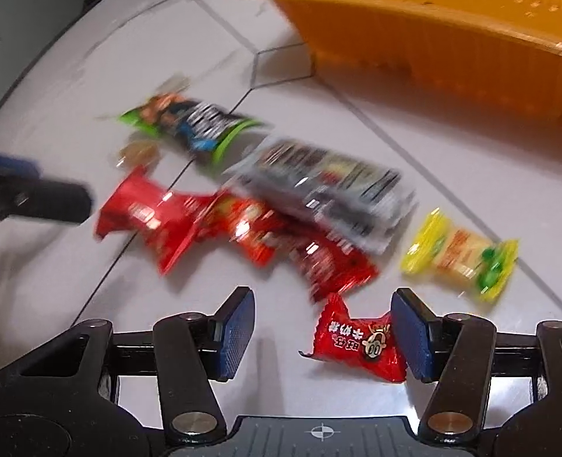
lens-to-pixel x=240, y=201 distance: 214 millimeters
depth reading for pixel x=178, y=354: 82 millimeters
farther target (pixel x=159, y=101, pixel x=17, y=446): Pixel x=159, y=101
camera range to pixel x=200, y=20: 389 millimeters
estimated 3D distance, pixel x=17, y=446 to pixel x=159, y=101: 256 millimeters
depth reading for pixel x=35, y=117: 386 millimeters
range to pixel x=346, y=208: 188 millimeters
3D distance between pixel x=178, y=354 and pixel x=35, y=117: 405 millimeters
